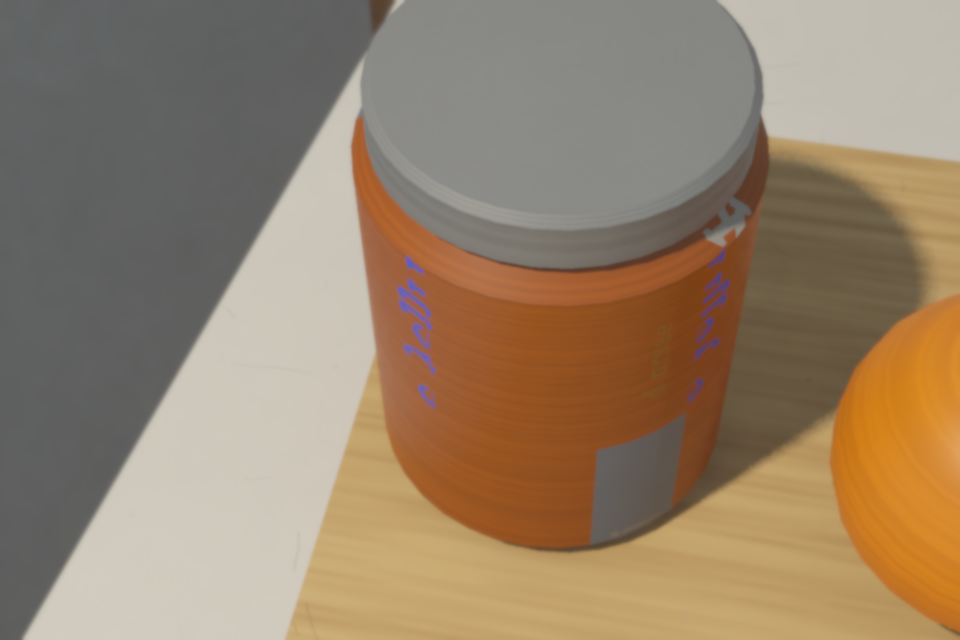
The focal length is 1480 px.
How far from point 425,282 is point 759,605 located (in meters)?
0.126

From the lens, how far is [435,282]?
0.292 meters

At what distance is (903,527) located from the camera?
0.314 m

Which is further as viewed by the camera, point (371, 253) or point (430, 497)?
point (430, 497)

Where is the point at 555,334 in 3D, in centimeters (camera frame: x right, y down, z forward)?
(1.5, 0.3, 29.2)

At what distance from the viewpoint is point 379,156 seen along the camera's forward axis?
0.289 m

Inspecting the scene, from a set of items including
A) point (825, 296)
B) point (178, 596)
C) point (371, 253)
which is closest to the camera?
point (371, 253)

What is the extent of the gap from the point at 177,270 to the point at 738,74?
1.774 feet

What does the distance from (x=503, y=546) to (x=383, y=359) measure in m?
0.060

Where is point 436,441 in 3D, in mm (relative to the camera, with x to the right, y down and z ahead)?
(-10, 28, 341)

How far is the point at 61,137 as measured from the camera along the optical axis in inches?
25.32

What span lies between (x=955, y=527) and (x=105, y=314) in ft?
1.663

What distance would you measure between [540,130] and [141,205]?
1.577ft

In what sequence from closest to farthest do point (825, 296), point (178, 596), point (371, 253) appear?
point (371, 253), point (178, 596), point (825, 296)

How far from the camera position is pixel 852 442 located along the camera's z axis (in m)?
0.327

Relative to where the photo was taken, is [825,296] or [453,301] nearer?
[453,301]

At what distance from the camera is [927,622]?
353 mm

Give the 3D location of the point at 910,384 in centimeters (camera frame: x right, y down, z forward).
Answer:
(9.2, 1.4, 31.6)

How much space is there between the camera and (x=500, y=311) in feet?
0.949

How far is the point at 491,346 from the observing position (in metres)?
0.299

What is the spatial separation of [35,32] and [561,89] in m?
0.375

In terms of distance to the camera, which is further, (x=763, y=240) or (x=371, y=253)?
(x=763, y=240)

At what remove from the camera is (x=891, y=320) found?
40.8cm
